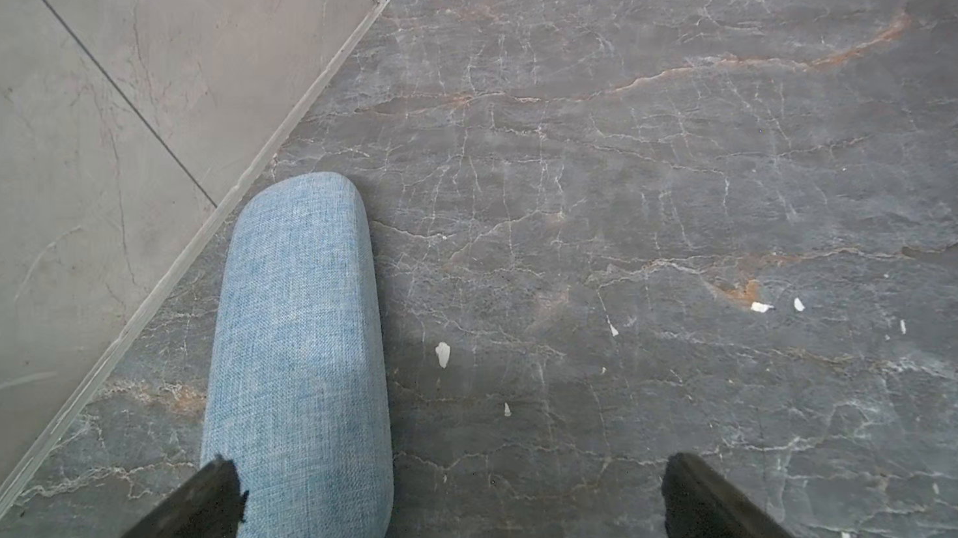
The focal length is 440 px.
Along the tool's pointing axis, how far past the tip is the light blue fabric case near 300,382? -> About 5.2 centimetres along the axis.
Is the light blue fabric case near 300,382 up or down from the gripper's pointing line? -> The gripper should go down.
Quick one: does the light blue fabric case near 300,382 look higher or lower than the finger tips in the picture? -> In the picture, the light blue fabric case near 300,382 appears higher than the finger tips.
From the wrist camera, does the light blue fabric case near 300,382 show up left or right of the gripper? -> Left, as far as I can tell.
